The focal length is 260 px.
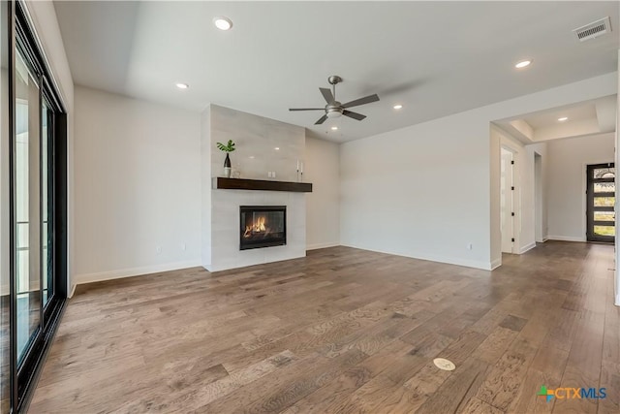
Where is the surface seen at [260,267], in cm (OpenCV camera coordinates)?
(-95, 114, 499)

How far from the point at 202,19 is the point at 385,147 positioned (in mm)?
4818

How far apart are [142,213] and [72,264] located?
1.15 metres

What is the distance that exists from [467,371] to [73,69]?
5.32 metres

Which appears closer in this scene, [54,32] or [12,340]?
[12,340]

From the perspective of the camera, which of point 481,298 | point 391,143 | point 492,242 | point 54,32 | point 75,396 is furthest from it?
point 391,143

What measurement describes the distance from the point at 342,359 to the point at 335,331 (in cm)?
45

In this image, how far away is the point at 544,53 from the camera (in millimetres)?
3023

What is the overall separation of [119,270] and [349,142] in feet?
19.1

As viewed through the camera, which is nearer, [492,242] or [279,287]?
[279,287]

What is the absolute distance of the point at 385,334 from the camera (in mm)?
2393

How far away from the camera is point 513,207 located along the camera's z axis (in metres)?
6.40

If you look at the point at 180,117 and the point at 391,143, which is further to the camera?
the point at 391,143

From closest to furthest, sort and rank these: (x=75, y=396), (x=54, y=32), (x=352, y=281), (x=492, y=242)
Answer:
(x=75, y=396)
(x=54, y=32)
(x=352, y=281)
(x=492, y=242)

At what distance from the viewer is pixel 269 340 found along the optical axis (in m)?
2.30

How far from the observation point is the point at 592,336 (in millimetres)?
2334

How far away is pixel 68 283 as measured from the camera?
3.33 metres

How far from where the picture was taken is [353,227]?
714 cm

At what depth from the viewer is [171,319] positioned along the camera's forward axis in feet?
8.93

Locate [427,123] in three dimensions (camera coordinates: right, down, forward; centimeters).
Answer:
(249, -176, 554)

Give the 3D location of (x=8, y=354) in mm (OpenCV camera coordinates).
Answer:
(-1671, 815, 1451)

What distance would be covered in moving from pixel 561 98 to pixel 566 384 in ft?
13.1

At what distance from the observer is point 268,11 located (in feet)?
7.72
